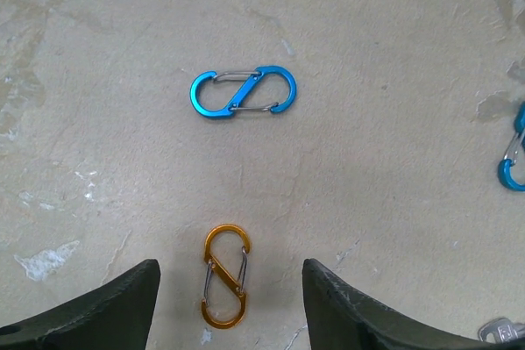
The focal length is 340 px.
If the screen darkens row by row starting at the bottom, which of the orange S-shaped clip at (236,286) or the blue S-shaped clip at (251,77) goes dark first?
The orange S-shaped clip

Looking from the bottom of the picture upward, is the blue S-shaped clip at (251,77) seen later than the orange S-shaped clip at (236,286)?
Yes

